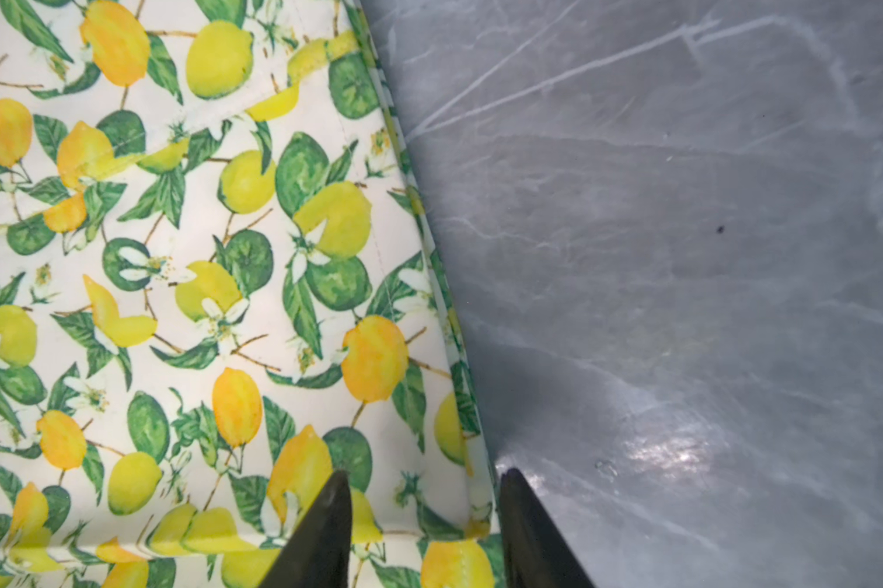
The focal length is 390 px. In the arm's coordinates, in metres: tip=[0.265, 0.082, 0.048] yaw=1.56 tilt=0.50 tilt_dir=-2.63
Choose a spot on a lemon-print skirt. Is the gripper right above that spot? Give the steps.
Lemon-print skirt: at (168, 322)
Spot straight below the gripper: (433, 463)
Offset right in the image ~ -0.097 m
Offset up in the image ~ 0.030 m
Image right, in the arm's axes = (cos(yaw), sin(yaw)) = (cos(1.56), sin(1.56)) = (0.011, 1.000)
Image up, in the arm's axes = (-sin(yaw), cos(yaw)) = (-1.000, 0.011)
Move = offset right * image right + offset up * image up = -0.097 * (0.011, 1.000) + 0.030 * (-1.000, 0.011) = (-0.031, -0.097) m
Target = tip + move = (0.265, 0.082) + (-0.031, -0.097) = (0.234, -0.015) m
Length of the move = sqrt((-0.031)**2 + (-0.097)**2) = 0.102 m
Lined up (within 0.02 m)? 0.102 >= 0.02, so no
